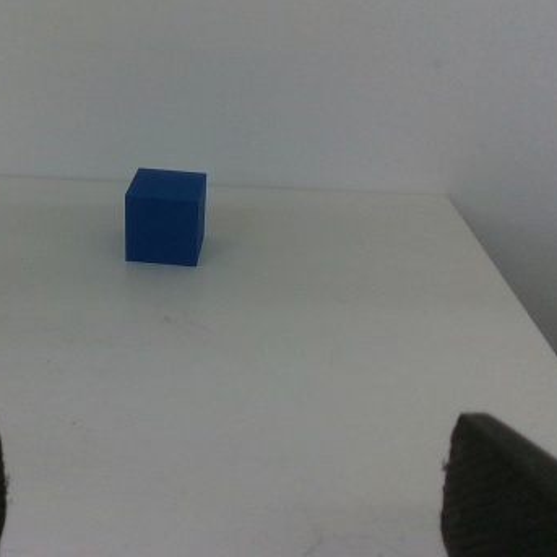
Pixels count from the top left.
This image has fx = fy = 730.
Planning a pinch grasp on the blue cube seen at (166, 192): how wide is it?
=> 5.2 cm
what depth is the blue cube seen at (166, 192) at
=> 49.0 cm
